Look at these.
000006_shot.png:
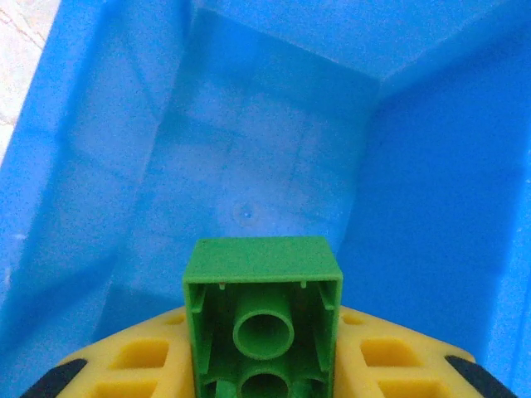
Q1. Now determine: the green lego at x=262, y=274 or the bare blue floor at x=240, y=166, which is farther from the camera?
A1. the bare blue floor

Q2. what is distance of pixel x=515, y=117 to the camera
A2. 4.5 in

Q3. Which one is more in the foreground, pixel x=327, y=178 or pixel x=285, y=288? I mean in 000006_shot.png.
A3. pixel x=285, y=288

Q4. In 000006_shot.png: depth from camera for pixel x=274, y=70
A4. 7.9 in

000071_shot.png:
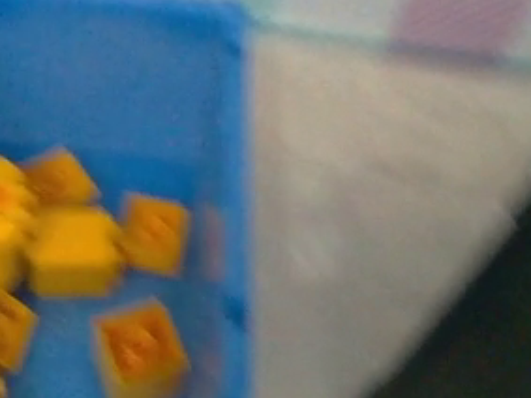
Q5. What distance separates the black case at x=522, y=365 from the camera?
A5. 9.1 in

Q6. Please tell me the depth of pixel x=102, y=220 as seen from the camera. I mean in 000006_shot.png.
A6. 5.0 in

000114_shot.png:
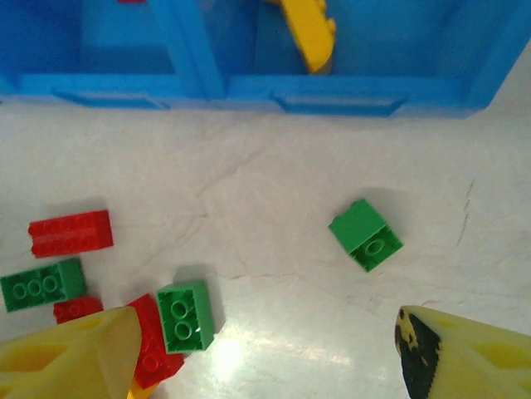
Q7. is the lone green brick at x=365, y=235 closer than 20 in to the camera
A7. yes

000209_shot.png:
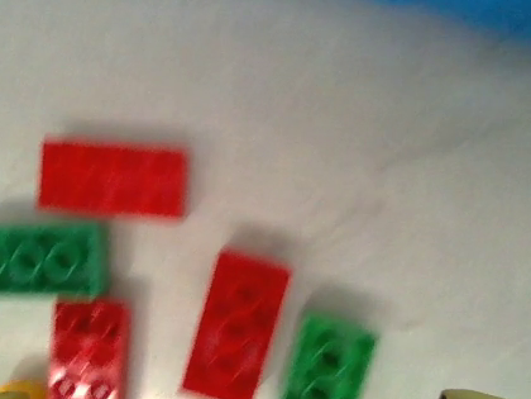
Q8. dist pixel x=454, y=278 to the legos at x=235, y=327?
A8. 4.0 in

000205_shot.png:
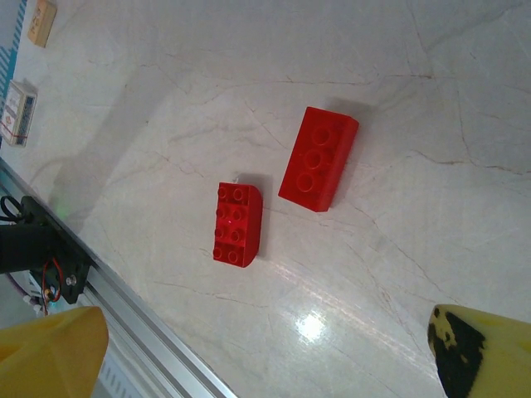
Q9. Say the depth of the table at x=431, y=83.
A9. 7.7 in

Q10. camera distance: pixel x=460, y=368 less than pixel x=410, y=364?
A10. yes

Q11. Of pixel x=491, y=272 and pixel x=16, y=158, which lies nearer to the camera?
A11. pixel x=491, y=272

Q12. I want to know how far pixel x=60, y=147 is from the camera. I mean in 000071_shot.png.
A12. 16.7 in

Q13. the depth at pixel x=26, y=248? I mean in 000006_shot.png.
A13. 2.9 in

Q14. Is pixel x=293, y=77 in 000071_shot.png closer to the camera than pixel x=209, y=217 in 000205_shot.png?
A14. no

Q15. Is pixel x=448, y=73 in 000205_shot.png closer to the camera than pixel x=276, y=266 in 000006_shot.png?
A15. no

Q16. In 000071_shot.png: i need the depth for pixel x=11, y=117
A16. 15.8 in

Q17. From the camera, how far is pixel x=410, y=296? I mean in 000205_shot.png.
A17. 7.9 in

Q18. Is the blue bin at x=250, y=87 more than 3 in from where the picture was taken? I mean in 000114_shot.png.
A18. yes

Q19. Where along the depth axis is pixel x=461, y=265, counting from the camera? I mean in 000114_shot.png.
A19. 8.7 in

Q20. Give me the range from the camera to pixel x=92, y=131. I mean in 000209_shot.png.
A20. 9.0 in

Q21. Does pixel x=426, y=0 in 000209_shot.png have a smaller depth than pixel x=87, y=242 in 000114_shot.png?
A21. yes

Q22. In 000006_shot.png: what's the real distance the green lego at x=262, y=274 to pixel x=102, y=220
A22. 3.5 in

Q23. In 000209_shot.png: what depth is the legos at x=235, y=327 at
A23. 8.1 in

